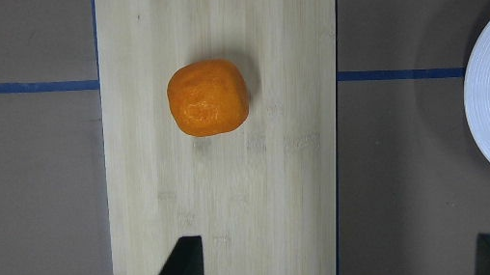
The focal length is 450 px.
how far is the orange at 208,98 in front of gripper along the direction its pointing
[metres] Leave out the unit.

0.248

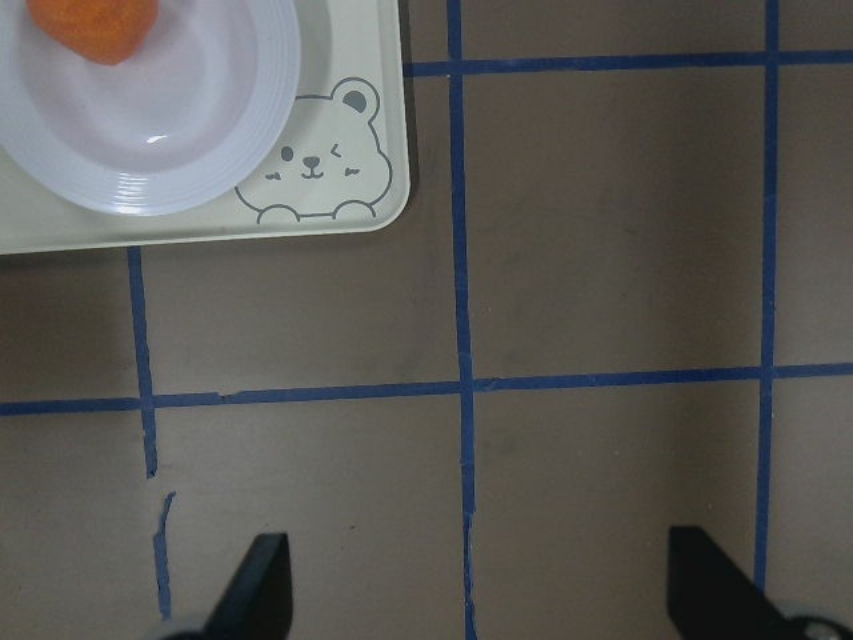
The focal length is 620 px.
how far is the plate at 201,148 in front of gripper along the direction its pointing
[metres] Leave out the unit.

0.301

